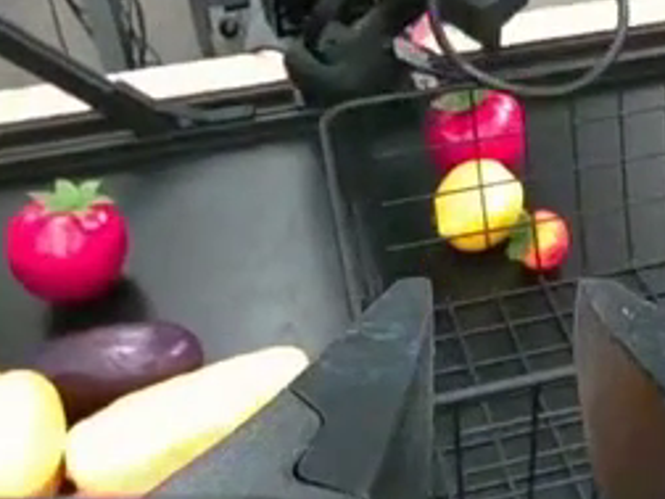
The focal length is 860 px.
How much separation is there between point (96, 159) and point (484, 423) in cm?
40.6

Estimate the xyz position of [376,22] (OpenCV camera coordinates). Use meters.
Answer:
(0.026, -0.131, 0.491)

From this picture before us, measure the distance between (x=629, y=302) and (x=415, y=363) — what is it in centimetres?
2.9

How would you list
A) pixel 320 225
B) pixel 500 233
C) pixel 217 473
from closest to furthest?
pixel 217 473 → pixel 500 233 → pixel 320 225

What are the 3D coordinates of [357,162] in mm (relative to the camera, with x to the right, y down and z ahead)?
(20, -66, 650)

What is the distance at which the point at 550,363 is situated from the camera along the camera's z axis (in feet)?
1.473

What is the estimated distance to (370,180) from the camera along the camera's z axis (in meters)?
0.626

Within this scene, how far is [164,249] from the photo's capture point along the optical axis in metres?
0.592

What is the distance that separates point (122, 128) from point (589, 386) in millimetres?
658

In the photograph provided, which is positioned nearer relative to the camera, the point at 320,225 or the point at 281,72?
the point at 320,225

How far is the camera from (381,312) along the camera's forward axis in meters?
0.095

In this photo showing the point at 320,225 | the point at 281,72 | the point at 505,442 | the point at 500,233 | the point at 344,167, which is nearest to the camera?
the point at 505,442

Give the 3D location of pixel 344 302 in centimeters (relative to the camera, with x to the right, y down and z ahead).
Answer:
(0.8, 3.0, 51.8)

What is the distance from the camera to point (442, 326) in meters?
0.486

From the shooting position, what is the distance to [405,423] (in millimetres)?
76

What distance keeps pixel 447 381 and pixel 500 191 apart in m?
0.126

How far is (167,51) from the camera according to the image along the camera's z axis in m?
2.651

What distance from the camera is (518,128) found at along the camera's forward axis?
56.5 cm

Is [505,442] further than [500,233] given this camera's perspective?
No

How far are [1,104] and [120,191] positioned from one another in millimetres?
239

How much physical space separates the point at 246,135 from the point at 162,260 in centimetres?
15.3

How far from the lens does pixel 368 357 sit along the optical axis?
0.272 ft
